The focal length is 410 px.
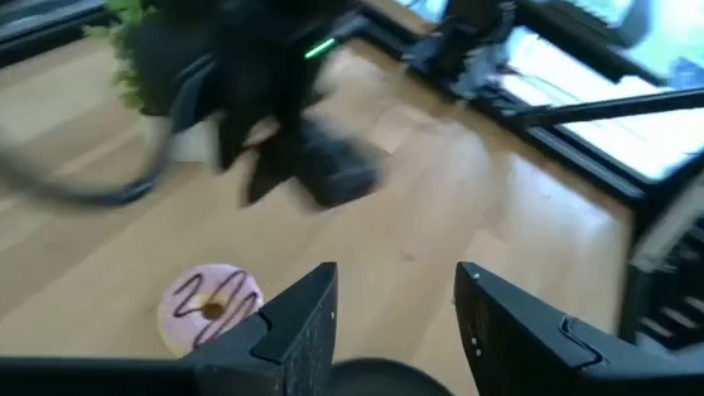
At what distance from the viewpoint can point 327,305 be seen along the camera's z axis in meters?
0.084

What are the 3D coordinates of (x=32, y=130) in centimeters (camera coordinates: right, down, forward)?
(-32.9, -6.9, 41.4)

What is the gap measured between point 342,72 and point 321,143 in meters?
0.414

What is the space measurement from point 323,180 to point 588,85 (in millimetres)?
782

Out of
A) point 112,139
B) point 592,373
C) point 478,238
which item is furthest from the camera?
point 478,238

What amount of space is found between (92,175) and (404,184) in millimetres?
345

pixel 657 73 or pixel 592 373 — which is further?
pixel 657 73

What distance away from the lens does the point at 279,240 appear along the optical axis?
1.377 ft

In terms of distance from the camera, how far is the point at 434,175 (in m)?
0.545

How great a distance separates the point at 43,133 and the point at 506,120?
1.975 ft

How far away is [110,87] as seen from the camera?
48.0 centimetres

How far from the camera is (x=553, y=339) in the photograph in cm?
6.5

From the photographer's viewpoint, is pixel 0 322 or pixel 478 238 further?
pixel 478 238

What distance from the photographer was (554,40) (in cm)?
80.8

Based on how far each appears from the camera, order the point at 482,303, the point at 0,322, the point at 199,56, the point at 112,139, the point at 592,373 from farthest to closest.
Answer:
the point at 112,139, the point at 0,322, the point at 199,56, the point at 482,303, the point at 592,373

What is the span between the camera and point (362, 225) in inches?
18.16

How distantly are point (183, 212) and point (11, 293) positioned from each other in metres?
0.149

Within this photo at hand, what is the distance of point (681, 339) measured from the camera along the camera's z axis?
0.640m

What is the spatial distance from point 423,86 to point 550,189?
0.253 meters

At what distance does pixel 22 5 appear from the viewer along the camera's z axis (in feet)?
1.644

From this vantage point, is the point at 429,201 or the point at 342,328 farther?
the point at 429,201

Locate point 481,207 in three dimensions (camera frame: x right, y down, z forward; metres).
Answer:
(0.168, 0.013, 0.532)

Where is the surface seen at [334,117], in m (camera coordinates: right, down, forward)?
(-0.023, -0.108, 0.558)
